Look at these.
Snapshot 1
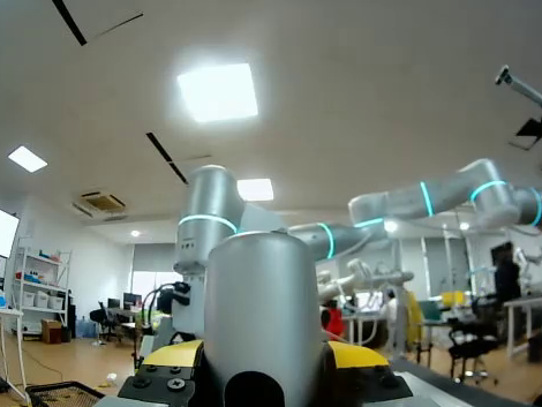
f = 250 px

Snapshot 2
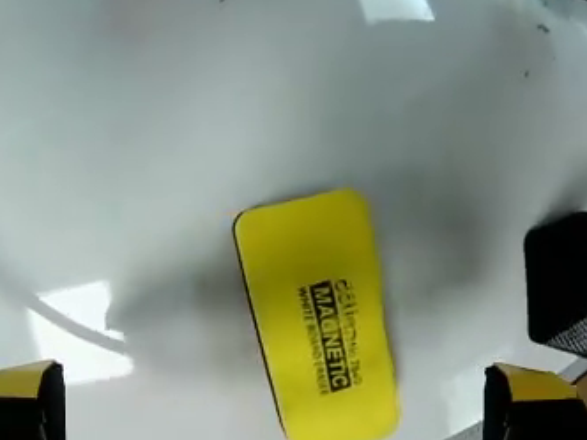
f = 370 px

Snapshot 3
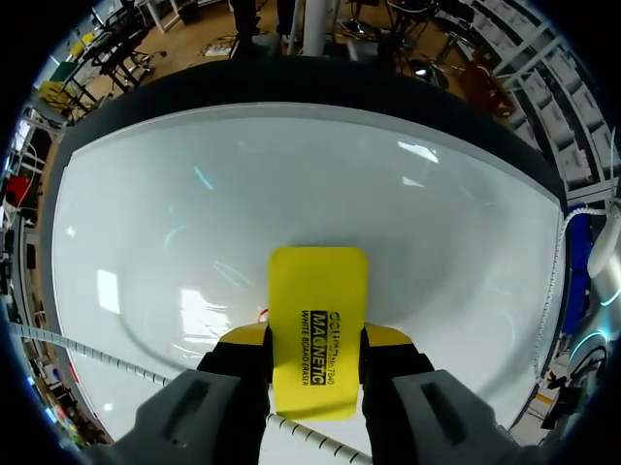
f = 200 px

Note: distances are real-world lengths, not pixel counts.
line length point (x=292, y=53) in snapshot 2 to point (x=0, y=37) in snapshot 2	0.5ft
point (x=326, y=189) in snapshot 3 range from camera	0.4ft
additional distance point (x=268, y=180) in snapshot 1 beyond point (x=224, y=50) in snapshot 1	5.8ft
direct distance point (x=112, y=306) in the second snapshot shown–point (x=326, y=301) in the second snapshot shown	0.3ft
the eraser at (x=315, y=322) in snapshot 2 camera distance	0.4ft
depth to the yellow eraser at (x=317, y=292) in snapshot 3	0.3ft
